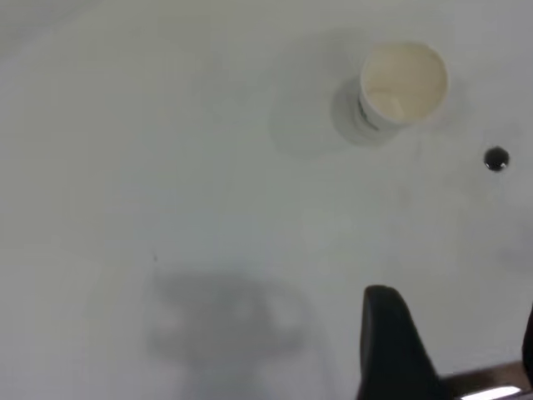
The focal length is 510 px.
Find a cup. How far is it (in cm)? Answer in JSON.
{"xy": [404, 81], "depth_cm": 58.2}
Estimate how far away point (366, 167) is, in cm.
62.0
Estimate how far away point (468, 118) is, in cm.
63.0
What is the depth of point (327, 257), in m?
0.604
